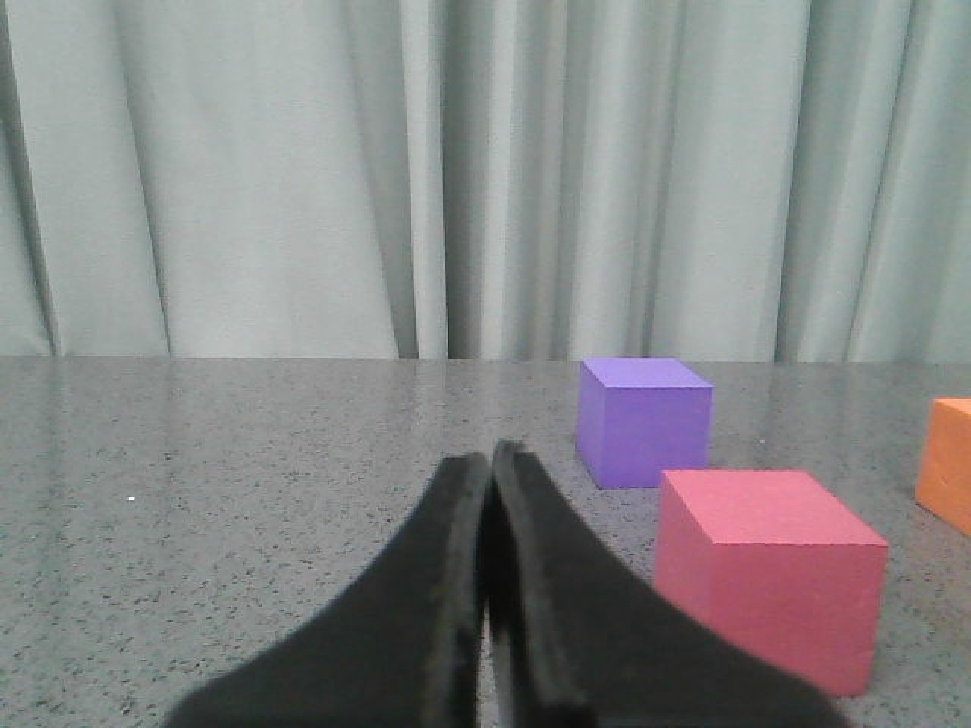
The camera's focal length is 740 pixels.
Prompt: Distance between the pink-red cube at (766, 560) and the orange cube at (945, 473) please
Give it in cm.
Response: ~20.6 cm

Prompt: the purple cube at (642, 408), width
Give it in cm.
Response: 8.0 cm, roughly.

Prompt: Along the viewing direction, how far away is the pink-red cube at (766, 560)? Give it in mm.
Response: Maybe 246 mm.

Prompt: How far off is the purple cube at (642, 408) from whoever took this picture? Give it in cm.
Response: That's 40.9 cm.

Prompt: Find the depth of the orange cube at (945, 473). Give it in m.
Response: Roughly 0.390 m.

